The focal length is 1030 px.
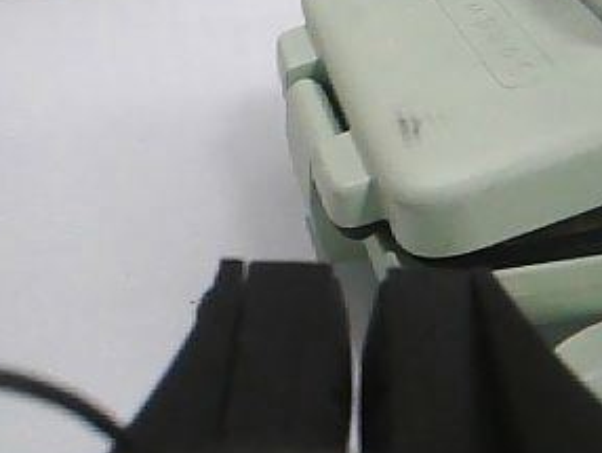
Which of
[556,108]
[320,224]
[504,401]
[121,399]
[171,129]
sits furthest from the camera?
[171,129]

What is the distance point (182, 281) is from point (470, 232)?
0.179m

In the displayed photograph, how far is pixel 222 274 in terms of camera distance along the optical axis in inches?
4.31

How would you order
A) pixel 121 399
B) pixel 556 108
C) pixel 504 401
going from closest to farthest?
pixel 504 401 < pixel 556 108 < pixel 121 399

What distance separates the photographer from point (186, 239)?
0.574 meters

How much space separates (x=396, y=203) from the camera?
42.5cm

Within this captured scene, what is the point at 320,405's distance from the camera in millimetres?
88

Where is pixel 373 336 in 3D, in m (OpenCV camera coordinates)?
(0.007, 0.011, 0.107)

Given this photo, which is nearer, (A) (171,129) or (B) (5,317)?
(B) (5,317)

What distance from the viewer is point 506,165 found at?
0.417 m

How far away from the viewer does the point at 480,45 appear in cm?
48.9

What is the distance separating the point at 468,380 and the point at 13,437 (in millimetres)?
395

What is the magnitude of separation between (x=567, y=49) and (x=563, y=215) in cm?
8.6

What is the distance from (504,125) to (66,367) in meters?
0.228

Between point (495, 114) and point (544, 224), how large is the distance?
0.171ft

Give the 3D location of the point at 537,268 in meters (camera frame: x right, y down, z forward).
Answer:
(0.101, 0.018, 0.441)

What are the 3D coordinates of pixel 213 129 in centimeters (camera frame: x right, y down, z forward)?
(-5.7, -6.3, 67.7)

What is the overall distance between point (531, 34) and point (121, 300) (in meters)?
0.242

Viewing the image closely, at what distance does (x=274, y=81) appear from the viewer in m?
0.732

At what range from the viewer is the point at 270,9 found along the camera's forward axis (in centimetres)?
84.2

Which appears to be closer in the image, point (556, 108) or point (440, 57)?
point (556, 108)

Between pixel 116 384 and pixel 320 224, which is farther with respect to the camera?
pixel 320 224

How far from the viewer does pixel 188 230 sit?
58.0 cm
